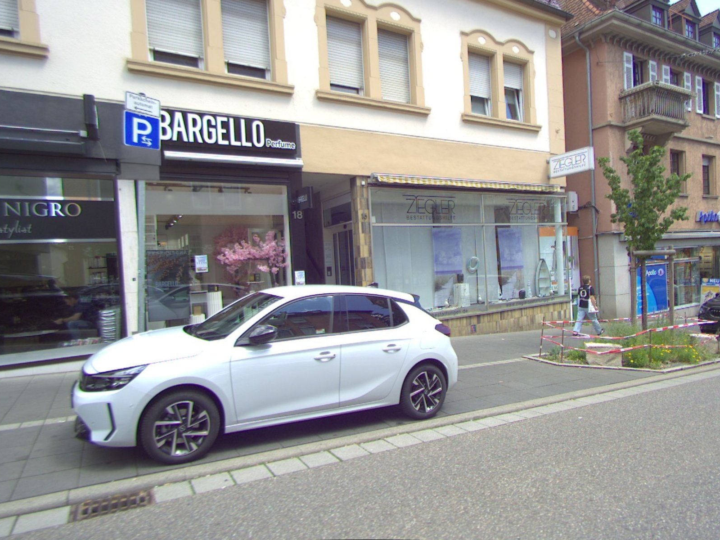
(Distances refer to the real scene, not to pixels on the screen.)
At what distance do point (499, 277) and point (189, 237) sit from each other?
982cm

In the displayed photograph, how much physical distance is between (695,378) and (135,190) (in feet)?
31.6

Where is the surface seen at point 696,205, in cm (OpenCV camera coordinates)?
(1359, -248, 1754)

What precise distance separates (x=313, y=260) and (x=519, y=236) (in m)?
6.33

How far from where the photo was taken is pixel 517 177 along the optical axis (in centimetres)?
1243

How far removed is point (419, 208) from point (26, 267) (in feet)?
48.0

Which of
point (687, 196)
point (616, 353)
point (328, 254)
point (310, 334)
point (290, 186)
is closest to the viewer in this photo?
point (310, 334)

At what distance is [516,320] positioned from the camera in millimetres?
12418

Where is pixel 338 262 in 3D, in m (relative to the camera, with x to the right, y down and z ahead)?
(-0.56, -0.20, 11.75)

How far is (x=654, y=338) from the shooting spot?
8682 millimetres

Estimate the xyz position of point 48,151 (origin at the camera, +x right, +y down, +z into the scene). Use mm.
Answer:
(-4919, -1805, 7160)

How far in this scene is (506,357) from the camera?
8.18 m

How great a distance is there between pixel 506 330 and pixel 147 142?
30.5 feet

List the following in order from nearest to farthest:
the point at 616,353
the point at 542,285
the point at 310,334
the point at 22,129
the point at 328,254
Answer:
the point at 310,334 → the point at 22,129 → the point at 616,353 → the point at 328,254 → the point at 542,285

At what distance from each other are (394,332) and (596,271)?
504 inches

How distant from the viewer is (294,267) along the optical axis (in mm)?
9109

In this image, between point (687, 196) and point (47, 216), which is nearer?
point (47, 216)

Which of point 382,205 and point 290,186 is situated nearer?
point 290,186

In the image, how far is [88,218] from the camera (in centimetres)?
743

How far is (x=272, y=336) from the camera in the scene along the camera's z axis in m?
4.09

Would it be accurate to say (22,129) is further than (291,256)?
No

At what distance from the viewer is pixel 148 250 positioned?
26.4 feet

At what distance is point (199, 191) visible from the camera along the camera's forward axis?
967cm
